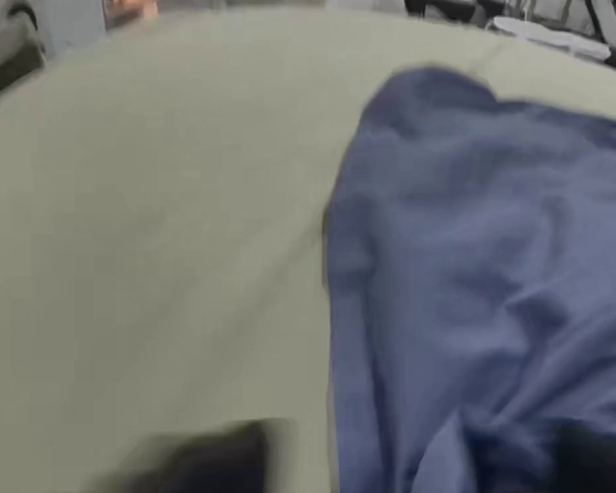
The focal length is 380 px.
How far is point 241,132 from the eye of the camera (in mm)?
342

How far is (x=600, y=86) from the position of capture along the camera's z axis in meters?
0.556

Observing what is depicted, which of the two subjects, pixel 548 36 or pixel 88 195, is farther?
pixel 548 36

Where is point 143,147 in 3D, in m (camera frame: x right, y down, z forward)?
(-0.160, -0.092, 0.338)

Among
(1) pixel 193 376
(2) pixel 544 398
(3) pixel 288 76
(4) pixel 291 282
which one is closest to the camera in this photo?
(2) pixel 544 398

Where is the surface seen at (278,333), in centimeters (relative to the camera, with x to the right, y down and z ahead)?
(-1.6, 4.2, 18.4)

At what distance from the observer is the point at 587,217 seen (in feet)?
0.683

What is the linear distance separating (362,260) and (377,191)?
0.200 ft

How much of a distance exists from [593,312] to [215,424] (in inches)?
7.54

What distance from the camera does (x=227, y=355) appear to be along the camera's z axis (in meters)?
0.178

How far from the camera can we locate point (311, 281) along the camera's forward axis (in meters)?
0.207

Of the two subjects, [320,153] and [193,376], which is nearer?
[193,376]

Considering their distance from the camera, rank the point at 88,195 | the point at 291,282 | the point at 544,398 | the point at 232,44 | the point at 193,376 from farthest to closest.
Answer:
the point at 232,44
the point at 88,195
the point at 291,282
the point at 193,376
the point at 544,398

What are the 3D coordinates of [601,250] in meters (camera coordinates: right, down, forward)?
(0.180, 0.001, 0.184)

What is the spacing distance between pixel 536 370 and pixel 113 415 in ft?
0.655

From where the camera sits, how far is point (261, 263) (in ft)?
0.722

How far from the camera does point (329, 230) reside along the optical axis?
9.12 inches

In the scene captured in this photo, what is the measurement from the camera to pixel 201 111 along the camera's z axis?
0.386 meters

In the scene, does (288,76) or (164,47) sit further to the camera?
(164,47)

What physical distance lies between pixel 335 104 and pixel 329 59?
17.8cm

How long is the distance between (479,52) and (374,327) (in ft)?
2.188

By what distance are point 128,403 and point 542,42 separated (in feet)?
4.651

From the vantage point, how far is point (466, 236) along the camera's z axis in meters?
0.208
